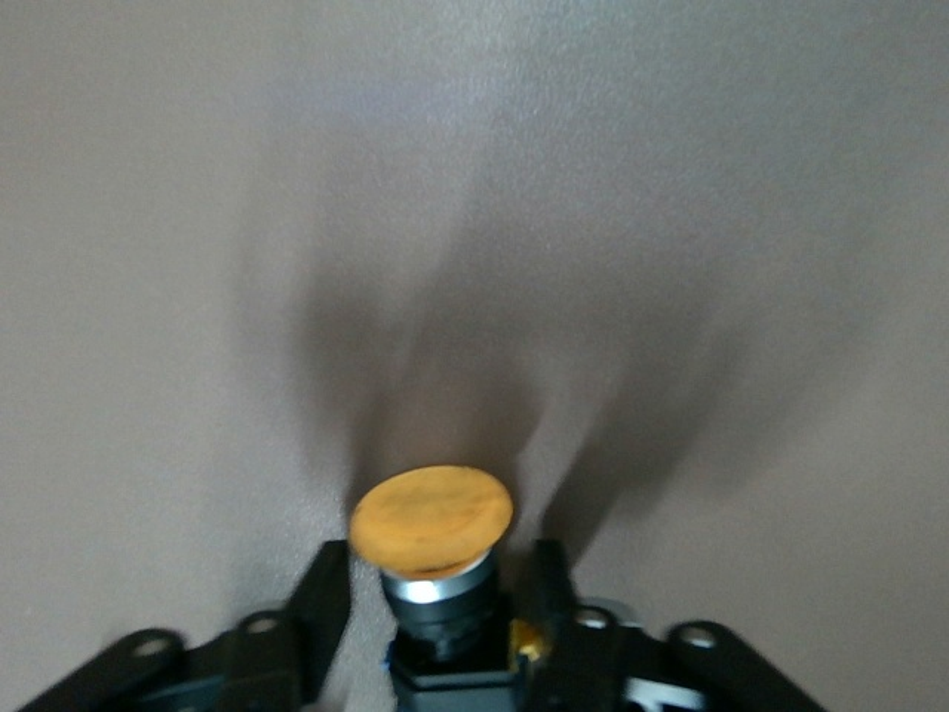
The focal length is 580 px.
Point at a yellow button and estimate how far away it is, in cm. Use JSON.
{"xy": [423, 525], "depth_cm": 12.9}
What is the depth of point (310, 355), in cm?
15.0
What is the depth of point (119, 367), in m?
0.155
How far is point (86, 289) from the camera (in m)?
0.150
